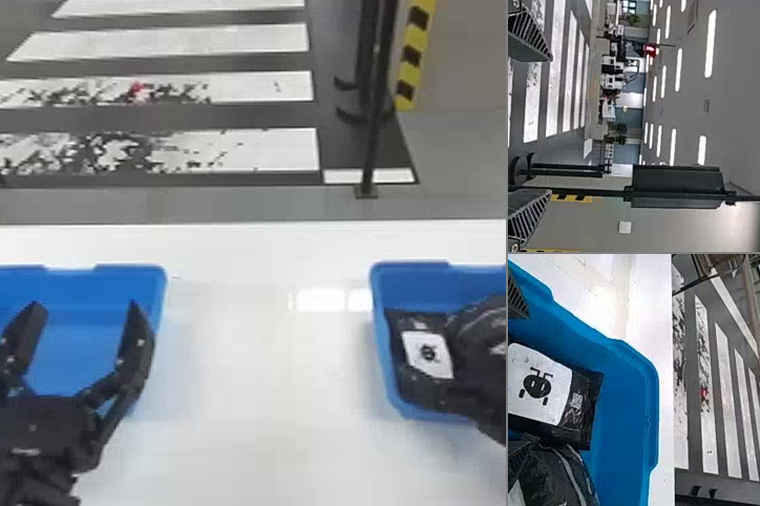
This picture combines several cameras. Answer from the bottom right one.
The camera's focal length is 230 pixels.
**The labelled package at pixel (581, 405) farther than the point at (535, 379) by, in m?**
around 0.037 m

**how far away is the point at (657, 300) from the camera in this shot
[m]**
around 0.505 m

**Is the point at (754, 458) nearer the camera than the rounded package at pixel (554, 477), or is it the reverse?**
the rounded package at pixel (554, 477)

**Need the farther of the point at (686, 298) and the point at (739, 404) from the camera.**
the point at (739, 404)

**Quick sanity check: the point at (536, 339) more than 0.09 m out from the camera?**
yes

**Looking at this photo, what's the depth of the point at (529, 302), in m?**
around 0.177 m

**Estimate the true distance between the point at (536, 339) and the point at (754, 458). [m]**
around 4.351 m

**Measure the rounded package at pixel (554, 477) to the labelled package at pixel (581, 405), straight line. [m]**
around 0.070 m

